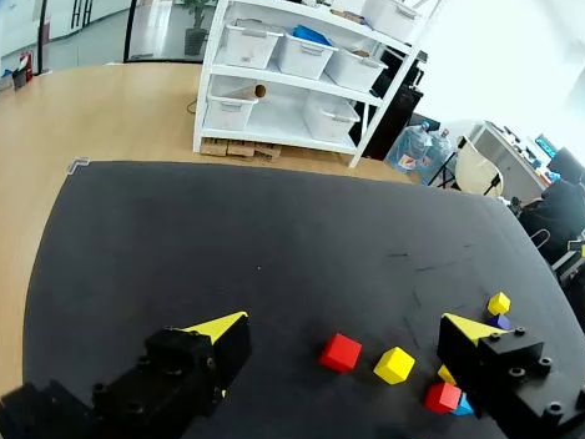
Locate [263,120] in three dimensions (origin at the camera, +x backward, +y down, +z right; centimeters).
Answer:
(-168.6, -66.3, -21.2)

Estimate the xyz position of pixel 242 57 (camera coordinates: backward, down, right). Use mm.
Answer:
(-1198, -849, -305)

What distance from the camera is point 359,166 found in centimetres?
197.2

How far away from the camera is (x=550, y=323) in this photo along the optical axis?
36.1cm

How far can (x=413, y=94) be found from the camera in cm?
161.5

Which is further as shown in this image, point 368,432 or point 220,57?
point 220,57

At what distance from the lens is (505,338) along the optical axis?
2.18 inches

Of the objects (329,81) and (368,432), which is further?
(329,81)

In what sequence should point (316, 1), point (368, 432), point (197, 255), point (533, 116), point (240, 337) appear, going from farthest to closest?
point (533, 116) > point (316, 1) > point (197, 255) > point (368, 432) > point (240, 337)

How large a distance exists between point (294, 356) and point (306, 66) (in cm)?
143.9

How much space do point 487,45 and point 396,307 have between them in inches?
115.91

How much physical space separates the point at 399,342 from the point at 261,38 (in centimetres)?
140.6

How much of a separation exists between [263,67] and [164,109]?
1.07 metres

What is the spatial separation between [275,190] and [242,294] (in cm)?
18.6

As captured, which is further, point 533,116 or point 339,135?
point 533,116

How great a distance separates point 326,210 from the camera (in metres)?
0.42

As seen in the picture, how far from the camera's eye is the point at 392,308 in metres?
0.32

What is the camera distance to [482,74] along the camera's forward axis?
1938 millimetres

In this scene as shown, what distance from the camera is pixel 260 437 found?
0.610 feet

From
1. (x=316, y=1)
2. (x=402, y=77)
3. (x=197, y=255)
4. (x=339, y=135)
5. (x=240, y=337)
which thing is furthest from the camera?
(x=339, y=135)

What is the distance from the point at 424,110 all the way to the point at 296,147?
4.957 ft

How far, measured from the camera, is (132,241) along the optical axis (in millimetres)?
287

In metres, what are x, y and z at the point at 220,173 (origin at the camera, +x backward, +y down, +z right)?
(-0.407, -0.072, -0.117)
